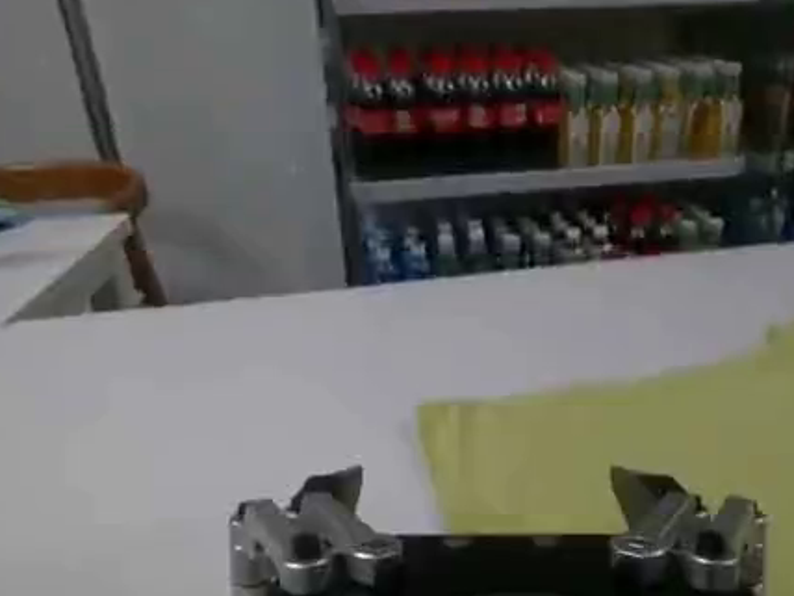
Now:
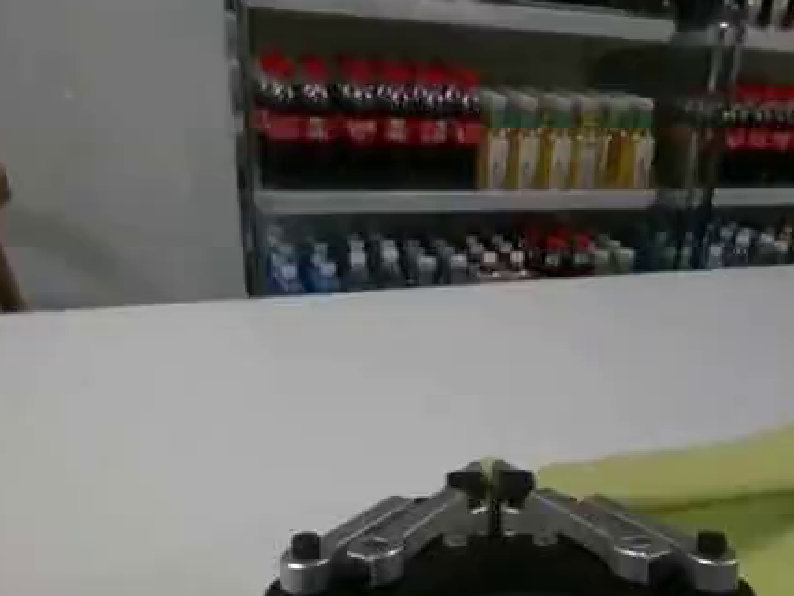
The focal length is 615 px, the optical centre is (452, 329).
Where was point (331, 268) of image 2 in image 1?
[421, 249]
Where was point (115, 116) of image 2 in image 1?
[229, 120]
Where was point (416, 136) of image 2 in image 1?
[498, 120]
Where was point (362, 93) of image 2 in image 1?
[445, 84]
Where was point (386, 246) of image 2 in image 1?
[473, 226]
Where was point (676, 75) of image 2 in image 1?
[765, 35]
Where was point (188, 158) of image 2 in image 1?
[292, 154]
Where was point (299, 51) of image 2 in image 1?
[388, 50]
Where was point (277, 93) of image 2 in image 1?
[367, 91]
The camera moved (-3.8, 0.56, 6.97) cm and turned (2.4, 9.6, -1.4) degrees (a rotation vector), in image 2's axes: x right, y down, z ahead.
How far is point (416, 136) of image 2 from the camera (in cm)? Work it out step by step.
Match in image 1: (498, 120)
Lens distortion: small
Corrected for the turn = (498, 120) rotated by (-2.4, -9.6, 1.4) degrees = (400, 148)
Parallax in x = 400 - 416 = -16 px
Pixels from centre = 400 - 452 = -52 px
Depth = (focal length * move right - pixels from centre * move ahead) / parallax = (615 * (-3.8) - (-52) * 6.97) / (-16) = (-2337 - (-362.44)) / (-16) = -1974.56 / (-16) = 123.4 cm
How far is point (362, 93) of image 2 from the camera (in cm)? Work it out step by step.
Match in image 1: (445, 84)
Lens distortion: small
Corrected for the turn = (445, 84) rotated by (-2.4, -9.6, 1.4) degrees = (347, 109)
Parallax in y = 109 - 93 = 16 px
Pixels from centre = 109 - 329 = -220 px
Depth = (focal length * move down - pixels from centre * move ahead) / parallax = (615 * 0.56 - (-220) * 6.97) / 16 = (344.4 - (-1533.4)) / 16 = 1877.8 / 16 = 117.4 cm
